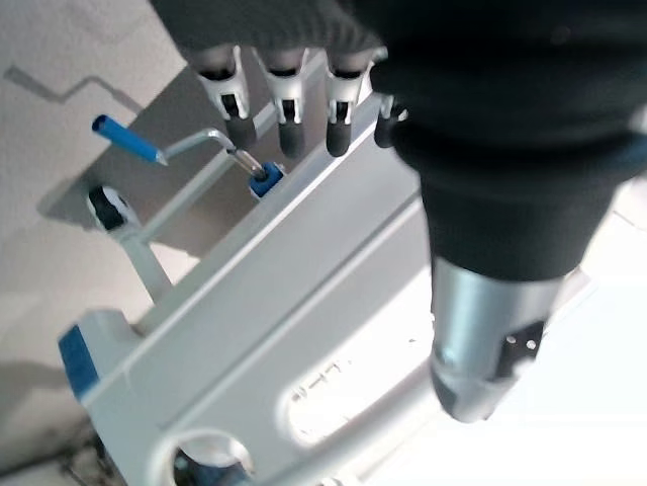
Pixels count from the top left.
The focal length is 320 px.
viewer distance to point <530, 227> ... 7.0 cm
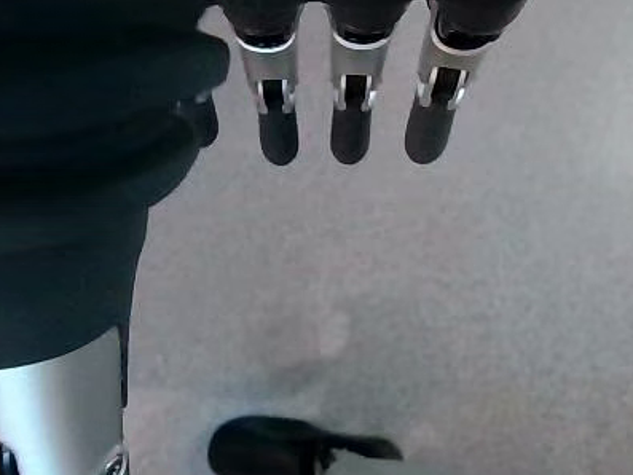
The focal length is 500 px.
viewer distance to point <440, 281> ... 54.5 cm
